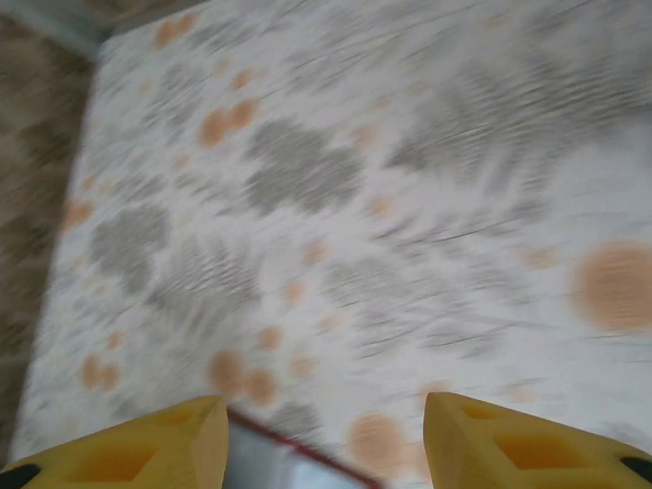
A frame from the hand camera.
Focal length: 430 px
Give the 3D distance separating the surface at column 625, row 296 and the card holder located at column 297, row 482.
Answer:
9.5 in
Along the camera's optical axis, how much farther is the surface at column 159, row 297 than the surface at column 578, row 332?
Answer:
7.9 in
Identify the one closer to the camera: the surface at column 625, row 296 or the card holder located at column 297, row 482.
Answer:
the surface at column 625, row 296
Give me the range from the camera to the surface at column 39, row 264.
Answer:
24.5 in
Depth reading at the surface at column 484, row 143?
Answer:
10.8 in
